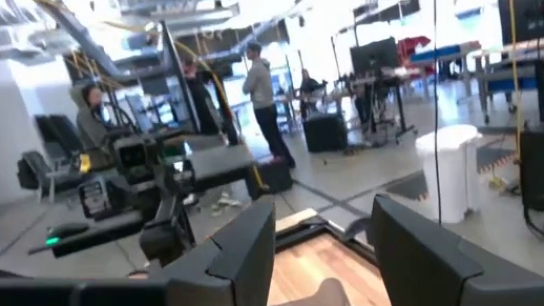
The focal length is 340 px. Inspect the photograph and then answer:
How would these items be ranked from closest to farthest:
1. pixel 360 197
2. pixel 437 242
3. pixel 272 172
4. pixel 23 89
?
pixel 437 242 < pixel 360 197 < pixel 272 172 < pixel 23 89

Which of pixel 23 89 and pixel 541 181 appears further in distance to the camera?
pixel 23 89

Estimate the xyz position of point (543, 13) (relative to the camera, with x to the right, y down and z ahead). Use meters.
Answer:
(1.927, -0.992, 2.254)

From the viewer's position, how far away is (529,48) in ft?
8.356

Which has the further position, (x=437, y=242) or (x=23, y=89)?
(x=23, y=89)

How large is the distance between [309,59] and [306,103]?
0.755 metres

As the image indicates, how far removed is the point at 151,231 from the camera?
0.712m

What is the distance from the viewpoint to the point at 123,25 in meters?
4.509

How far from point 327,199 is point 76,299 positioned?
10.968ft

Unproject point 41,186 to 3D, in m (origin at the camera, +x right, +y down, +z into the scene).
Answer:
(-2.444, 0.356, 3.778)

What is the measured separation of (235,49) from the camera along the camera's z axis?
523.5 centimetres

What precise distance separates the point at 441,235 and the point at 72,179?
4275 millimetres

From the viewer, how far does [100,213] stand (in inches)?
22.32

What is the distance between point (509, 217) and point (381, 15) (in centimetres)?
371.2

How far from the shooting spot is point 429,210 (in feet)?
8.322

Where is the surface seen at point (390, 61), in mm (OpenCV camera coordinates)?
(1379, -1064, 3859)

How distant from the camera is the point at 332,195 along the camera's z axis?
3.396 meters

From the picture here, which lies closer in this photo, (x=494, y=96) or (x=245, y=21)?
(x=494, y=96)

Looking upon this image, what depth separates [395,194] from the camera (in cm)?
300.5

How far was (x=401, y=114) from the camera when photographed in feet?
15.593

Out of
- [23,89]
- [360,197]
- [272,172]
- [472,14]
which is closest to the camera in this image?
[360,197]

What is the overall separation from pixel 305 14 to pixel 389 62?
1.861 meters

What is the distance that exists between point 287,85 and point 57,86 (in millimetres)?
3215
